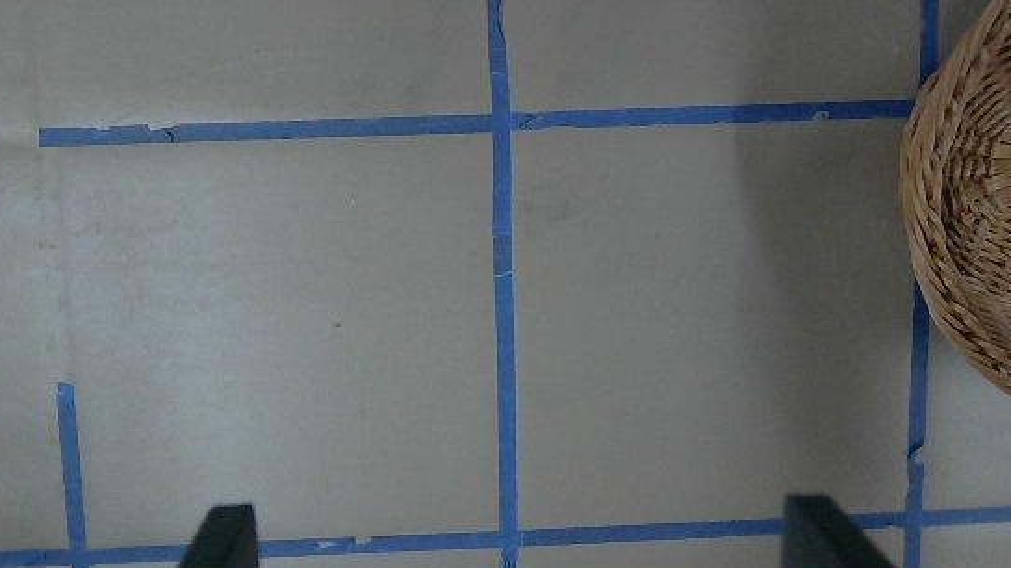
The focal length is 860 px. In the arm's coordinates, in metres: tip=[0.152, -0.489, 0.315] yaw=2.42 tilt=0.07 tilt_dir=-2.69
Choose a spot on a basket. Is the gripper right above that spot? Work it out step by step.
Basket: pixel (972, 134)
Going straight down, the gripper lands at: (458, 288)
Error right in the image ≈ 0.275 m
Error up in the image ≈ 0.078 m
Image right, in the arm's axes = (cos(yaw), sin(yaw)) = (cos(2.42), sin(2.42)) = (-0.751, 0.661)
Image up, in the arm's axes = (-sin(yaw), cos(yaw)) = (-0.661, -0.751)
Move = error right × image right + error up × image up = 0.275 × (-0.751, 0.661) + 0.078 × (-0.661, -0.751) = (-0.258, 0.123) m
Target = tip + move = (0.152, -0.489) + (-0.258, 0.123) = (-0.106, -0.366) m
Distance to move = √((-0.258)² + 0.123²) = 0.286 m
Lined up (within 0.02 m)? 0.286 ≥ 0.02, so no
